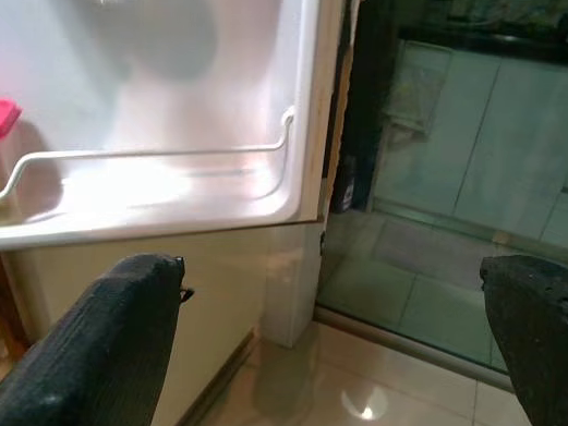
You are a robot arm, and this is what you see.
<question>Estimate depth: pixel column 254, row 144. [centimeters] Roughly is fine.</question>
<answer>34cm</answer>
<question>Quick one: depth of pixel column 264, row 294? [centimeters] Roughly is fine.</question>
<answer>101cm</answer>
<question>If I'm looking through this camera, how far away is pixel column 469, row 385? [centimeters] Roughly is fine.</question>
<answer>98cm</answer>
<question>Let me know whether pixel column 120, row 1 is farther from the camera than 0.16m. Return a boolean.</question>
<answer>True</answer>
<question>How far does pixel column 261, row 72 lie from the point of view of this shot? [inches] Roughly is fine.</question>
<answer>13in</answer>
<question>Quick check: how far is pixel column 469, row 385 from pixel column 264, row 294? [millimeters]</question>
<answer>517mm</answer>
